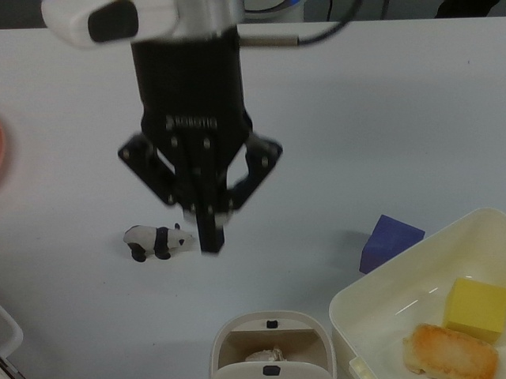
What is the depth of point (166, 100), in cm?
48.4
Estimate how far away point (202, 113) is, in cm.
48.8
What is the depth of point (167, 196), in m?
0.557
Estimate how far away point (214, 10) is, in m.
0.452
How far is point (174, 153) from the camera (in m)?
0.526
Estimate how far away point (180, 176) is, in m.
0.539
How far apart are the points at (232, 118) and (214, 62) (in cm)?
4.7
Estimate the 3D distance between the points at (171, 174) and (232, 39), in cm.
12.7
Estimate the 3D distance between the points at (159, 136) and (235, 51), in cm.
8.7
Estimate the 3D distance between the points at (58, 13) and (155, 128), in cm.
11.4
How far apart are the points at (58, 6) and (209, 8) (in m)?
0.092
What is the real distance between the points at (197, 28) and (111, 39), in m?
0.054
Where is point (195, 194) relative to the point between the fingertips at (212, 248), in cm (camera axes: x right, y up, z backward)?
-0.7, 4.0, 4.1
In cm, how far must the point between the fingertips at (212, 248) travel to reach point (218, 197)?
5.8
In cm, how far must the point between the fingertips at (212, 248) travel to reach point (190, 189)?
6.2
